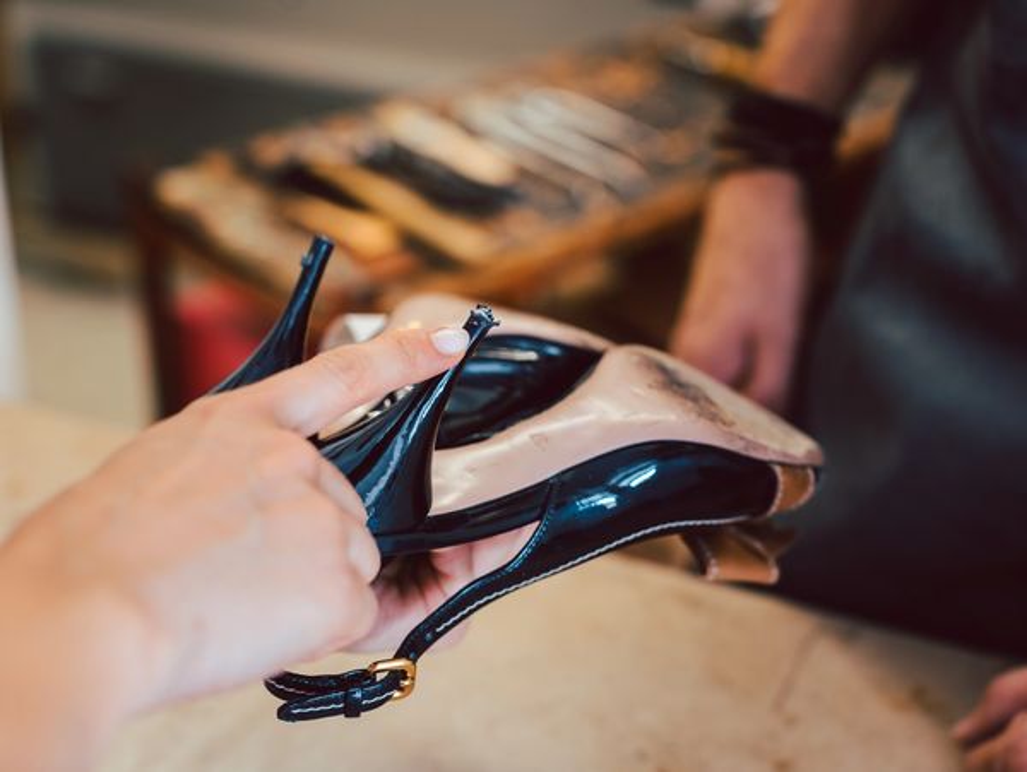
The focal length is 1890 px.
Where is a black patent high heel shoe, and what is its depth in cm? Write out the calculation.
Position in the image: (596, 500)
Edge pixels: (267, 685), (765, 413)
Size in pixels = sqrt((765 - 267)^2 + (685 - 413)^2) = 567 px
Actual size: about 22.0 cm
Distance from the camera = focal length * actual size / size in pixels = 1890 * 22.0 / 567 = 73.3 cm
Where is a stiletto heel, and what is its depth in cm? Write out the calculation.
Position in the image: (401, 445)
Edge pixels: (368, 528), (480, 307)
Size in pixels = sqrt((480 - 368)^2 + (528 - 307)^2) = 248 px
Actual size: about 8.9 cm
Distance from the camera = focal length * actual size / size in pixels = 1890 * 8.9 / 248 = 67.8 cm
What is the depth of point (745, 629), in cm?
87.7
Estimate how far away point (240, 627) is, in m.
0.617
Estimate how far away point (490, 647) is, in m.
0.857
